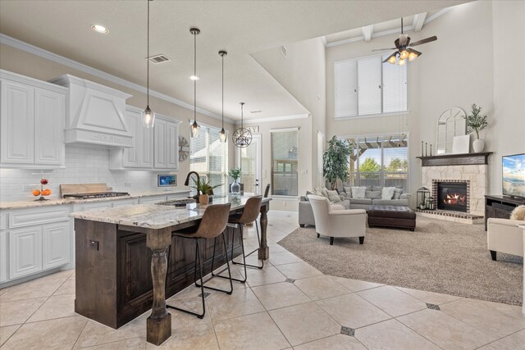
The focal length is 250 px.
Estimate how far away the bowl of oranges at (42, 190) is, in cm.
329.7
